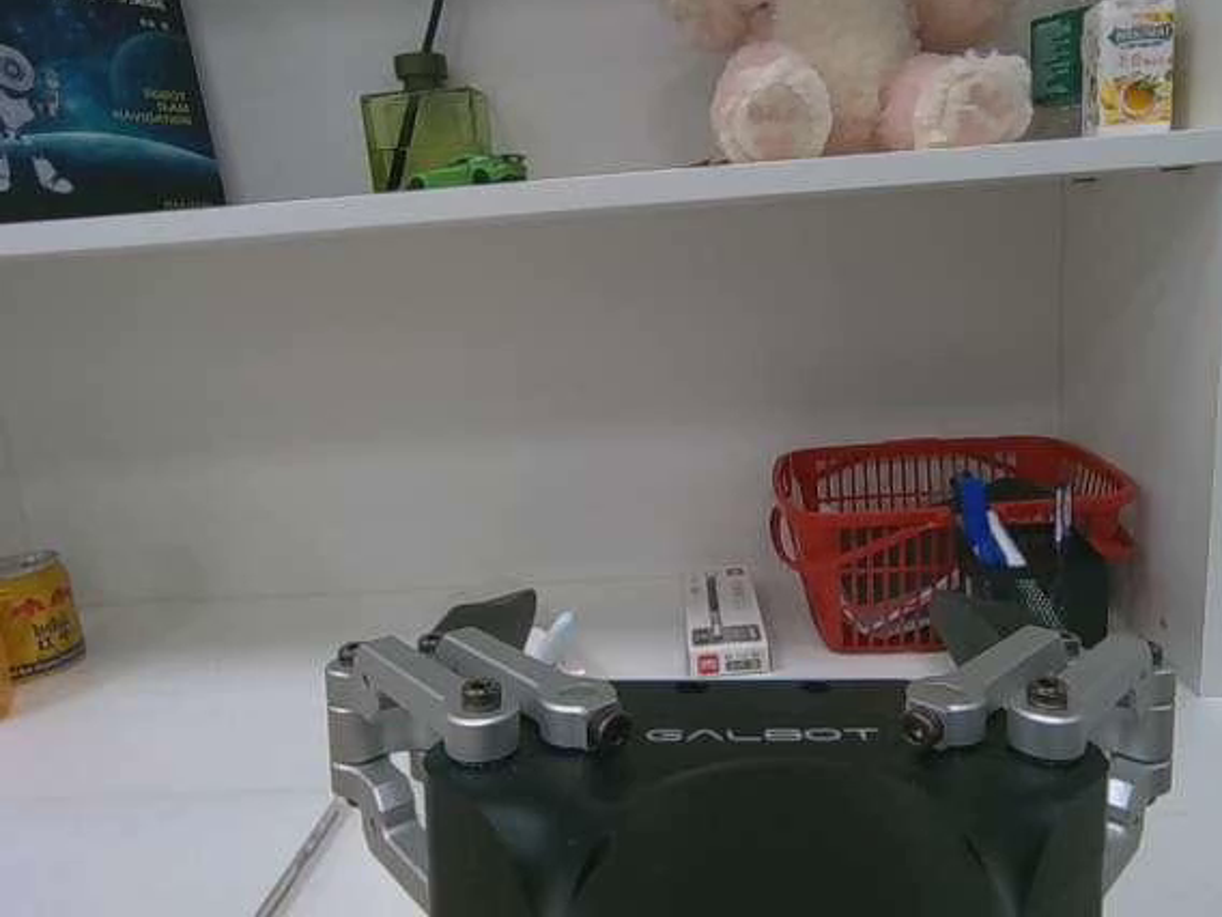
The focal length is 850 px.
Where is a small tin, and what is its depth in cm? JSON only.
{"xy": [35, 612], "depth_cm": 66.2}
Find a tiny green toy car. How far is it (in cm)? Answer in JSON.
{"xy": [461, 168], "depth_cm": 53.3}
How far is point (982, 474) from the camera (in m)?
0.737
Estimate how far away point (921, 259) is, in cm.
71.0
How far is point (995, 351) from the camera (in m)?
0.725
